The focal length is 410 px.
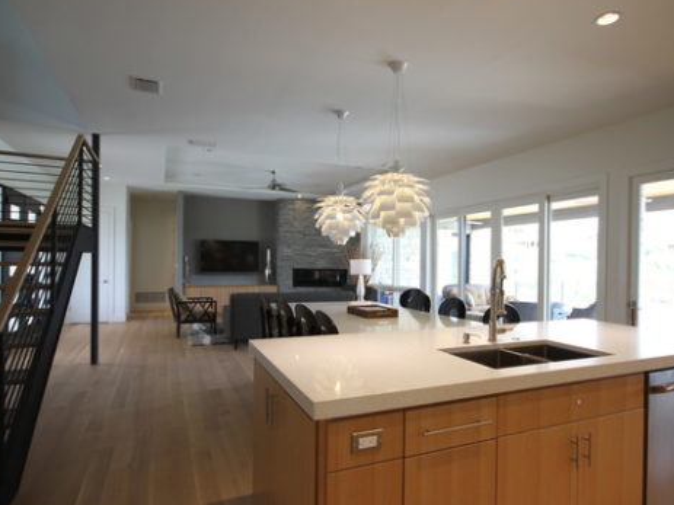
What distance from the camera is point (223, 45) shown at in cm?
284

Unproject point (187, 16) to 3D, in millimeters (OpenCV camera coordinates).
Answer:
(-903, -1421, 2515)

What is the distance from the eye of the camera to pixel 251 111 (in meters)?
4.09

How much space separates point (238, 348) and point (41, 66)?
4.34 meters

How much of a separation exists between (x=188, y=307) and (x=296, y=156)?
313 cm

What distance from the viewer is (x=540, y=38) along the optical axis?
2.65m

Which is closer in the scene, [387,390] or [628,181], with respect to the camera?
[387,390]

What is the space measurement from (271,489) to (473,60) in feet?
9.67

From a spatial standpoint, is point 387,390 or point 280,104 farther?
point 280,104

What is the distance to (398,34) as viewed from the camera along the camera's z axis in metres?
2.63

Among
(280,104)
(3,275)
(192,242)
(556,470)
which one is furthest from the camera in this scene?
(192,242)

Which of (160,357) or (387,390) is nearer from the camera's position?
(387,390)

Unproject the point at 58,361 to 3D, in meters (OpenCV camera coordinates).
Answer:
(-3.55, 1.40, 5.29)

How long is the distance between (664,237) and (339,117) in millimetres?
3328

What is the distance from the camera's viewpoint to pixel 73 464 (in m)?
2.68

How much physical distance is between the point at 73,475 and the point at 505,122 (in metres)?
4.65

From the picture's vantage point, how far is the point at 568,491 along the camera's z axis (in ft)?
5.27

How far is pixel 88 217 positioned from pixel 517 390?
5.17 m

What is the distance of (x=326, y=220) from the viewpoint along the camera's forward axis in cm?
441

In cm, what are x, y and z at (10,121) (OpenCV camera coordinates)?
(-367, -147, 471)

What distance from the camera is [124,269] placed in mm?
8568

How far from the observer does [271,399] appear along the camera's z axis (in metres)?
1.73

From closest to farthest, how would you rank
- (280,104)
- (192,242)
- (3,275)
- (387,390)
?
(387,390) < (280,104) < (3,275) < (192,242)
